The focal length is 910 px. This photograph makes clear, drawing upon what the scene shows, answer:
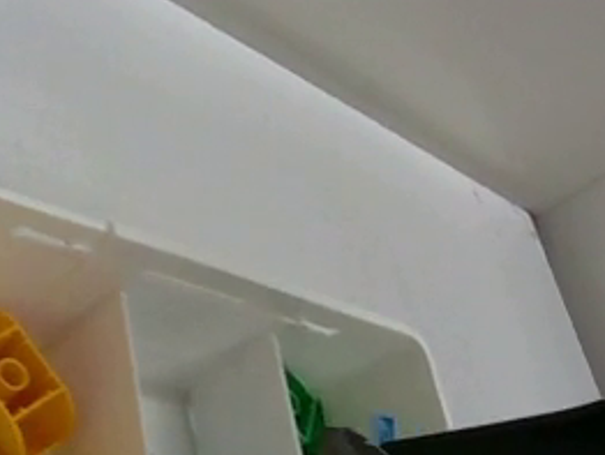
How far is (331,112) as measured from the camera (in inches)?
30.35

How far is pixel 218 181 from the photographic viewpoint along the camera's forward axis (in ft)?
1.93

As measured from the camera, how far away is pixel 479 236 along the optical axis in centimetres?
86.2

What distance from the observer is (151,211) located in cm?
51.8

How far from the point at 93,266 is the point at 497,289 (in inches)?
21.45

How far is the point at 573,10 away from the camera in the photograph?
0.80 meters

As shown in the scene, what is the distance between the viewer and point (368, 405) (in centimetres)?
46.9

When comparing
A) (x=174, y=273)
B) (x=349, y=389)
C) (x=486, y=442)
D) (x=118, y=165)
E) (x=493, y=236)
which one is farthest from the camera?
(x=493, y=236)

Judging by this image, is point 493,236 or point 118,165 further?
point 493,236

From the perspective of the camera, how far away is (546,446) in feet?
0.88

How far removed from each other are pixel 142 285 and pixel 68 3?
276 mm

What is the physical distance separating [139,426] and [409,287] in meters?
0.40

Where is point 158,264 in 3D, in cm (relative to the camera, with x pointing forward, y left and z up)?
(35.8, 5.8, -1.5)

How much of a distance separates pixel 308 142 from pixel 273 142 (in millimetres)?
48

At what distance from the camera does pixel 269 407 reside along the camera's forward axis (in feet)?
1.32

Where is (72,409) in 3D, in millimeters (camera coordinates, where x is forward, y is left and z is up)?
(358, 94, -75)

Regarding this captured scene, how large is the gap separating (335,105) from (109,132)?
297 millimetres

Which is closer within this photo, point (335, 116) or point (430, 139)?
point (335, 116)

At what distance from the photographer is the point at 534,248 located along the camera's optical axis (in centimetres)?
95.6

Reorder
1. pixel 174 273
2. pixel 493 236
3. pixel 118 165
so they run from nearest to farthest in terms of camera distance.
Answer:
pixel 174 273
pixel 118 165
pixel 493 236

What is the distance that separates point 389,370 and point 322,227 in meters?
0.20

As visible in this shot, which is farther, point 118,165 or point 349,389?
point 118,165

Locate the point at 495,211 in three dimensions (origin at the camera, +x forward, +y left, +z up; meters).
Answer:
(0.925, -0.187, 0.013)
